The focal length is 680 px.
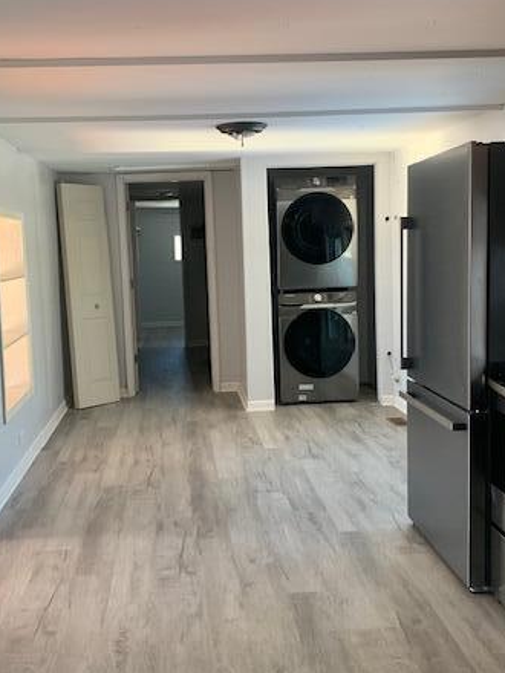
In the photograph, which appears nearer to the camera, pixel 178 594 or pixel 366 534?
pixel 178 594

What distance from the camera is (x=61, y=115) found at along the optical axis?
3443 millimetres

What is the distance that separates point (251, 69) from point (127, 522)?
7.69ft

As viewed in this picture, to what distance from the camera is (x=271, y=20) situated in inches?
84.1

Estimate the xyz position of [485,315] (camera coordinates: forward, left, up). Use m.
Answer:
(2.62, -0.89, 0.08)

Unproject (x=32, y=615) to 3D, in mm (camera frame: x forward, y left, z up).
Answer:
(2730, 877, -1112)

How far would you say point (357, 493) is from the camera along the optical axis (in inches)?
156

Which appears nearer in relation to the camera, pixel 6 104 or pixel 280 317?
pixel 6 104

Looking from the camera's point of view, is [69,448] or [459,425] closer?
[459,425]

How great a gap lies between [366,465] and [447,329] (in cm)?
183

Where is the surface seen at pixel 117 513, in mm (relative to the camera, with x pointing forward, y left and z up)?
(3745, 743, -967)

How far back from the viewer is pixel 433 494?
10.2 feet

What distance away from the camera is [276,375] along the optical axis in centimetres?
606

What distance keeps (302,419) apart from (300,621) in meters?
2.97

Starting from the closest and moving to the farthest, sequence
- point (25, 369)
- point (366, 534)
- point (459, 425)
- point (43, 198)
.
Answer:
point (459, 425), point (366, 534), point (25, 369), point (43, 198)

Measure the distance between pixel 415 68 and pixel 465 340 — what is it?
1.14 m

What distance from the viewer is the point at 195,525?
3.56 meters

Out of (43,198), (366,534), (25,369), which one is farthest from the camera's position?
(43,198)

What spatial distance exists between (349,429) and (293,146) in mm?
2201

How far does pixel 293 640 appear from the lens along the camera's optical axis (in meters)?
2.55

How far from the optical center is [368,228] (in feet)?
20.0

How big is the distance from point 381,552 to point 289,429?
2171 mm

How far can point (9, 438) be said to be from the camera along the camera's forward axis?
163 inches
